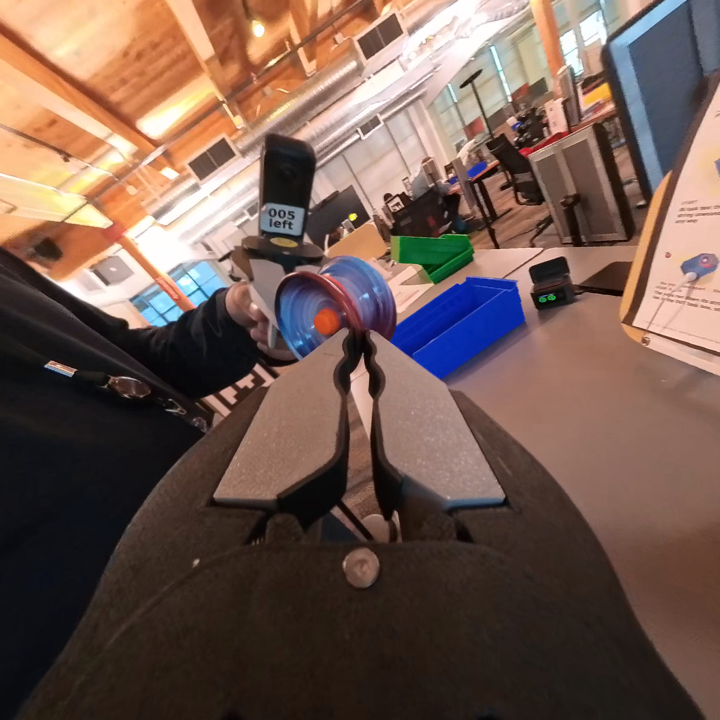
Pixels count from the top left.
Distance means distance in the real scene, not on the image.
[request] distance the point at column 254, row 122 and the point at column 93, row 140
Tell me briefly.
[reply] About 185.0 cm, straight-line.
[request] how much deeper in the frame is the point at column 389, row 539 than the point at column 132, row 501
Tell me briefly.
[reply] Roughly 87.8 cm.
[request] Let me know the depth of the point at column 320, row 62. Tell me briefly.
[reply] About 440.7 cm from the camera.
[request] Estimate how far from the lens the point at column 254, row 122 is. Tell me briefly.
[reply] The depth is 404.4 cm.
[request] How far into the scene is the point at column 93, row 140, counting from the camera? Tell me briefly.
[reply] It's 336.6 cm away.
